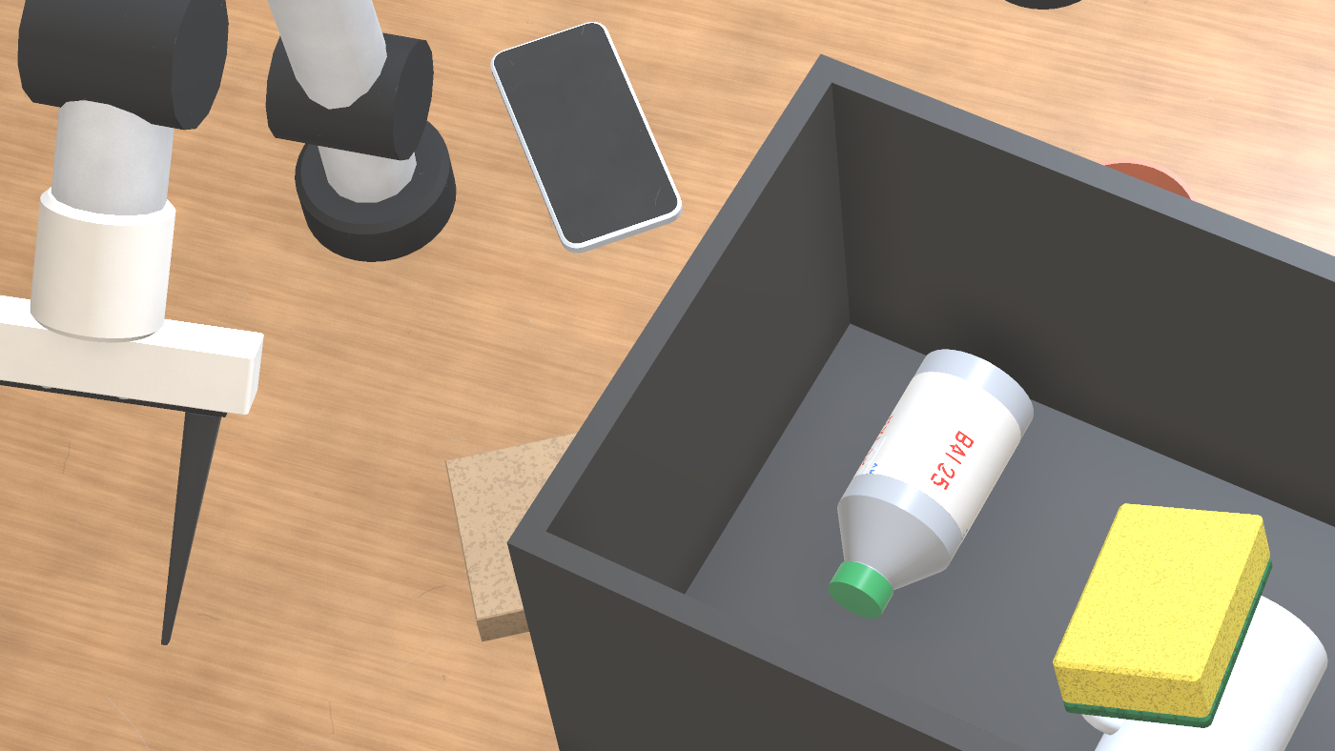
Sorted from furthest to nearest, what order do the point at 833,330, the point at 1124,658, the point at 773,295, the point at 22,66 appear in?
the point at 833,330 > the point at 773,295 > the point at 1124,658 > the point at 22,66

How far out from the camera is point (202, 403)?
1578 millimetres

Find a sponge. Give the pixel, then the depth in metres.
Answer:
(1163,615), 1.655 metres

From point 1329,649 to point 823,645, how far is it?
0.251 m

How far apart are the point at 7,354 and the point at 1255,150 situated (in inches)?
28.46

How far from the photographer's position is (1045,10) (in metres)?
2.010

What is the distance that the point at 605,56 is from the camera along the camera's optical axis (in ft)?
6.589

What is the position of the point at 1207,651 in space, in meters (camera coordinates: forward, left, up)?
(1.631, -0.245, -0.125)

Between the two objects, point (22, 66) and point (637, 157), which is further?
point (637, 157)

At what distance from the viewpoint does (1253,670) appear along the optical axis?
1.700 m

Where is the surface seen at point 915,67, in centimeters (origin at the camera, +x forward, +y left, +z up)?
(199.7, -13.8, 17.1)

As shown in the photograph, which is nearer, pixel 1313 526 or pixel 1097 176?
pixel 1097 176

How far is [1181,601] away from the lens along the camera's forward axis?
65.29 inches

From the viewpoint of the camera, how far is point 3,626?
6.101 feet

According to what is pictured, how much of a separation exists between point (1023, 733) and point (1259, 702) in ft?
0.435

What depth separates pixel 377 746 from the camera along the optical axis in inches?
71.09

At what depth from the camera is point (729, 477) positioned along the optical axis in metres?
1.823

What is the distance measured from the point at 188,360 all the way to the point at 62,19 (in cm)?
16.0
